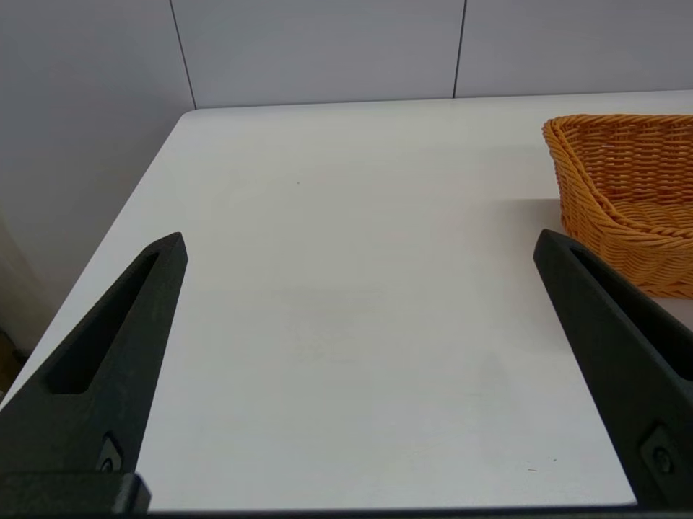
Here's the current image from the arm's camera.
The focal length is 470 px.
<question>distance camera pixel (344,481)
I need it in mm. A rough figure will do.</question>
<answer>275 mm.</answer>
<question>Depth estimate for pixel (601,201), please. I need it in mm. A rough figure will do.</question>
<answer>356 mm.</answer>
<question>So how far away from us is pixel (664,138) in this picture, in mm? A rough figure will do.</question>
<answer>449 mm.</answer>
